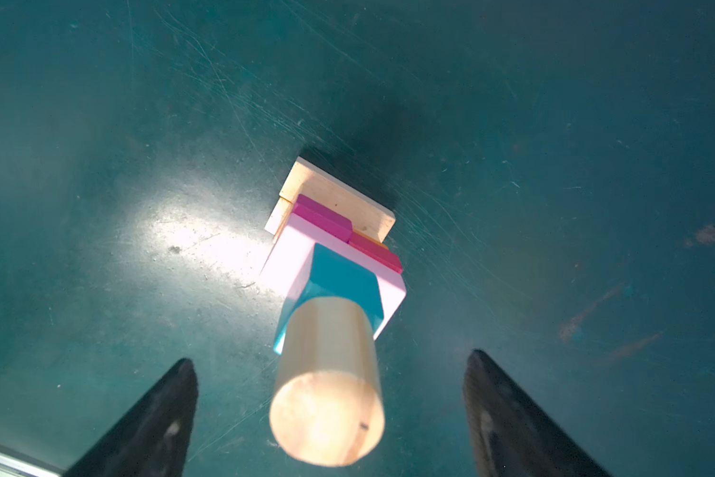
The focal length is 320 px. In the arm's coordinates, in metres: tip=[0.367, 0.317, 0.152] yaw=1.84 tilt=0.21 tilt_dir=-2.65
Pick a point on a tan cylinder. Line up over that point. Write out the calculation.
Tan cylinder: at (327, 388)
Where the gripper would land: (319, 374)
Gap right in the picture ≈ 0.002 m
Gap up in the picture ≈ 0.007 m (measured in the arm's xy plane; from this camera angle, the point appears below the landing spot)
Picture right, in the arm's axes = (cos(yaw), sin(yaw)) = (cos(1.84), sin(1.84)) = (-0.266, 0.964)
Picture up, in the arm's axes = (-sin(yaw), cos(yaw)) = (-0.964, -0.266)
Move = gap right * picture right + gap up * picture up = 0.002 * (-0.266, 0.964) + 0.007 * (-0.964, -0.266) = (-0.007, 0.000) m
New position = tip + move = (0.367, 0.317) + (-0.007, 0.000) = (0.360, 0.317) m
Distance to move = sqrt((-0.007)^2 + 0.000^2) = 0.007 m
Lined up before moving (within 0.02 m)? 0.007 < 0.02, so yes
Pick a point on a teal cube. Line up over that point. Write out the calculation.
Teal cube: at (342, 274)
Where the gripper would land: (319, 374)
Gap right in the picture ≈ 0.007 m
Gap up in the picture ≈ 0.013 m
Picture right, in the arm's axes = (cos(yaw), sin(yaw)) = (cos(1.84), sin(1.84)) = (-0.266, 0.964)
Picture up, in the arm's axes = (-sin(yaw), cos(yaw)) = (-0.964, -0.266)
Move = gap right * picture right + gap up * picture up = 0.007 * (-0.266, 0.964) + 0.013 * (-0.964, -0.266) = (-0.014, 0.003) m
New position = tip + move = (0.367, 0.317) + (-0.014, 0.003) = (0.353, 0.320) m
Distance to move = sqrt((-0.014)^2 + 0.003^2) = 0.014 m
Lined up before moving (within 0.02 m)? 0.014 < 0.02, so yes
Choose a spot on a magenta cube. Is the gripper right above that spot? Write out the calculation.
Magenta cube: at (322, 217)
Where the gripper would land: (319, 374)
Gap right in the picture ≈ -0.002 m
Gap up in the picture ≈ 0.022 m
Picture right, in the arm's axes = (cos(yaw), sin(yaw)) = (cos(1.84), sin(1.84)) = (-0.266, 0.964)
Picture up, in the arm's axes = (-sin(yaw), cos(yaw)) = (-0.964, -0.266)
Move = gap right * picture right + gap up * picture up = -0.002 * (-0.266, 0.964) + 0.022 * (-0.964, -0.266) = (-0.021, -0.008) m
New position = tip + move = (0.367, 0.317) + (-0.021, -0.008) = (0.346, 0.309) m
Distance to move = sqrt((-0.021)^2 + (-0.008)^2) = 0.022 m
Lined up (within 0.02 m)? 0.022 >= 0.02, so no
